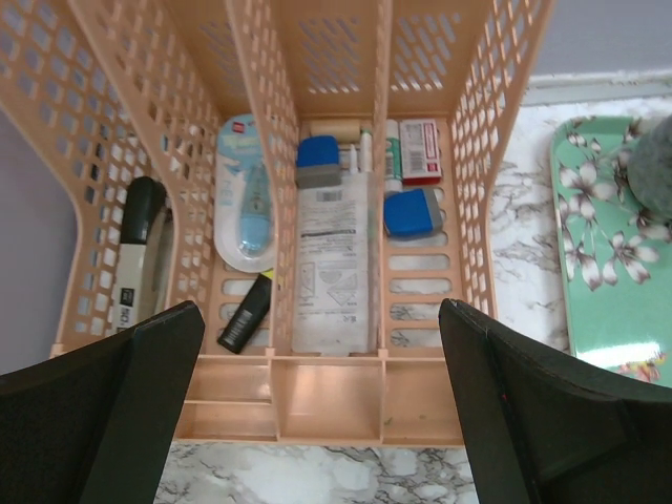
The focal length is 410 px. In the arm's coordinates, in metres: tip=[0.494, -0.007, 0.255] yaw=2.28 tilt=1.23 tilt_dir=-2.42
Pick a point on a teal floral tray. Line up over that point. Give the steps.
Teal floral tray: pixel (614, 249)
Where the gripper would land: (340, 361)
Offset right in the picture ≈ 0.258 m
Offset up in the picture ≈ 0.104 m
Picture right, in the arm's axes = (cos(yaw), sin(yaw)) = (cos(2.28), sin(2.28)) = (-0.651, 0.759)
Picture up, in the arm's axes = (-sin(yaw), cos(yaw)) = (-0.759, -0.651)
Move = offset right · picture right + offset up · picture up = 0.258 · (-0.651, 0.759) + 0.104 · (-0.759, -0.651) = (-0.247, 0.128) m
Target = tip + move = (0.494, -0.007) + (-0.247, 0.128) = (0.247, 0.121) m
Length of the move = √((-0.247)² + 0.128²) = 0.278 m
Lined up before the move (within 0.02 m)? 0.278 ≥ 0.02, so no
